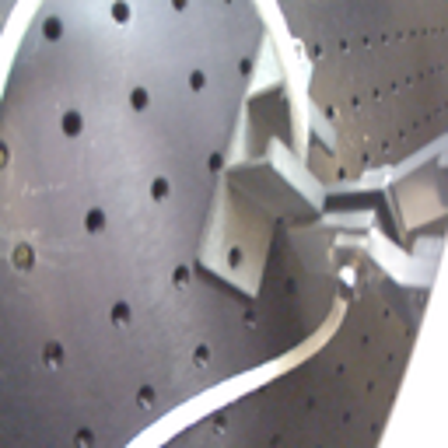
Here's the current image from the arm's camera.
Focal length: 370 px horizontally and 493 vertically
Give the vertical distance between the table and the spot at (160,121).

0.000 m.

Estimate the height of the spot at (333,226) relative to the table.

0.038 m.

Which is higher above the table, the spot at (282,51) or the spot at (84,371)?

The spot at (282,51).

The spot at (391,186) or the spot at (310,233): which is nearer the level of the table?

The spot at (310,233).

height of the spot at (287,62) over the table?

0.032 m.

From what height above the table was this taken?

0.111 m.

